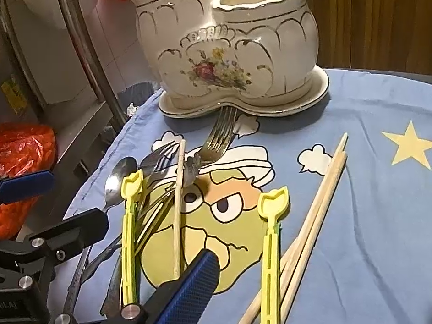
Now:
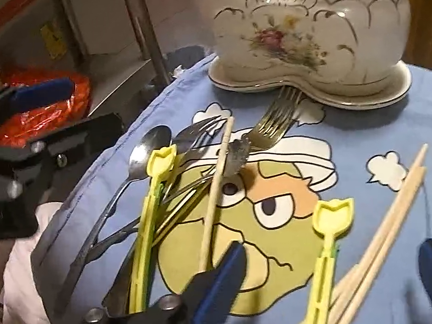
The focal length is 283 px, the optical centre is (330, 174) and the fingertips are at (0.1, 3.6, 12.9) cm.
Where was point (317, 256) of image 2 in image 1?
[264, 235]
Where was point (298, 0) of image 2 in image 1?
[221, 35]
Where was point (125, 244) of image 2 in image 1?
[112, 258]
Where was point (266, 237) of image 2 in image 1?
[223, 229]
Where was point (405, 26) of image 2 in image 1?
[314, 39]
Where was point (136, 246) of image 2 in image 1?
[122, 258]
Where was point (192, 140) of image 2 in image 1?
[154, 164]
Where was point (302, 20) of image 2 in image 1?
[226, 51]
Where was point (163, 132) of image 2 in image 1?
[129, 162]
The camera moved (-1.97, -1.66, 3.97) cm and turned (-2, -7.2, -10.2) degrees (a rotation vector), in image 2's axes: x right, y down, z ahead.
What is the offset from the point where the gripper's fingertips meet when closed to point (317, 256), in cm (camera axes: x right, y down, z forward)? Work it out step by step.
Same point in image 1: (264, 235)
Lens distortion: small
Corrected for the turn = (264, 235) rotated by (2, 7.2, 10.2) degrees = (292, 214)
Parallax in y = 214 − 256 = -42 px
Pixels from centre = 214 − 174 = 40 px
Depth = (focal length × move down − pixels from centre × move ahead) ÷ parallax = (283 × (-1.66) − 40 × 3.97) ÷ (-42) = (-469.78 − 158.8) ÷ (-42) = -628.58 ÷ (-42) = 15.0 cm
Right of the camera ≈ -0.7 cm
Down from the camera ≈ 4.5 cm
Offset = (right, down, depth) − fingertips = (-0.7, 4.5, 15.0) − (0.1, 3.6, 12.9) = (-0.8, 0.9, 2.1) cm
Would closing now pinch that exact spot? no
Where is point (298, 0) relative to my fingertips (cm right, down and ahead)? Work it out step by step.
Same point in image 1: (221, 35)
Lens distortion: too large to triangulate
Estimated depth ≈ 16.0 cm
Right of the camera ≈ -2.1 cm
Down from the camera ≈ -11.4 cm
Offset = (right, down, depth) − fingertips = (-2.1, -11.4, 16.0) − (0.1, 3.6, 12.9) = (-2.2, -15.0, 3.1) cm
Would closing now pinch that exact spot? no
